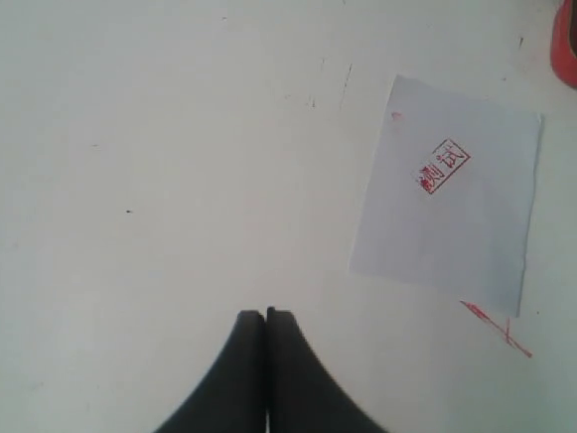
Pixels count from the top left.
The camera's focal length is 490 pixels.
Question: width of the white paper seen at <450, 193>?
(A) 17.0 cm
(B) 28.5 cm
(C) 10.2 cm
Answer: C

